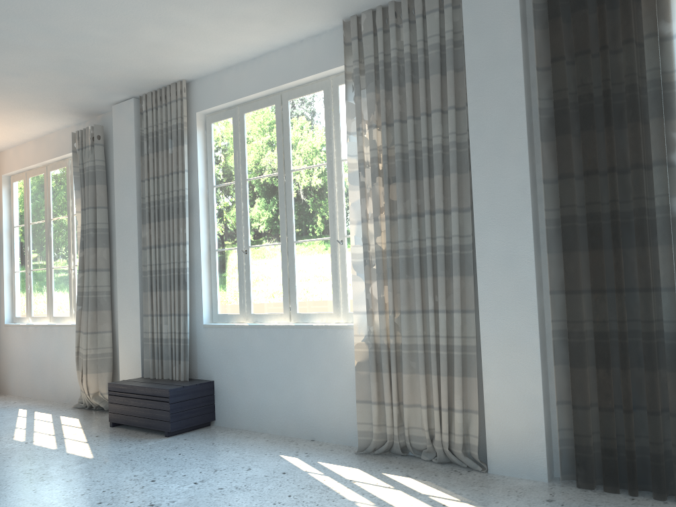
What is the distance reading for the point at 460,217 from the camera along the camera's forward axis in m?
3.96

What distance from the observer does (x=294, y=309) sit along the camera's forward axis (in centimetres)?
500

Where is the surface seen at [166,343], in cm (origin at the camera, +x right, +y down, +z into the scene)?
(-164, 87, 571)

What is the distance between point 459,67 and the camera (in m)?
4.01

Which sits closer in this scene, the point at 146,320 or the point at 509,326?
the point at 509,326

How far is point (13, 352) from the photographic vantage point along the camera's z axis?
25.4 feet

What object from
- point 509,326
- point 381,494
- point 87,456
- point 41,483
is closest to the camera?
point 381,494

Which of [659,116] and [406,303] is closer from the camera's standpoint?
[659,116]

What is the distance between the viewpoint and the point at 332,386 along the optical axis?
4.63m

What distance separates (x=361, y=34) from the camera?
14.8 feet

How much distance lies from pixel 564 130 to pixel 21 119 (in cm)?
583

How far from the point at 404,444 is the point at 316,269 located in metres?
1.55

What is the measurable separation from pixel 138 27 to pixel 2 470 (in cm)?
340

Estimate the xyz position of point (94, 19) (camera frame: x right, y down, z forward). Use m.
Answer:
(-1.78, -1.70, 4.36)

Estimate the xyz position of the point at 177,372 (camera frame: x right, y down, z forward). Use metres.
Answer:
(-1.49, 1.11, 5.54)

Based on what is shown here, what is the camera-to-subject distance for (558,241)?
142 inches

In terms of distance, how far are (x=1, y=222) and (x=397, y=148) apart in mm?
6249

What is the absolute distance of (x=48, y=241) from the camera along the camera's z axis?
7462 millimetres

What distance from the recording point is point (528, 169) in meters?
3.62

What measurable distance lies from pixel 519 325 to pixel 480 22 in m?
1.93

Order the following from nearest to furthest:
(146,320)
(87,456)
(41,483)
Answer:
(41,483) < (87,456) < (146,320)

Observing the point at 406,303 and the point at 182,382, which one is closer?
the point at 406,303

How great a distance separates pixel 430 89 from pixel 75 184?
4.37 metres
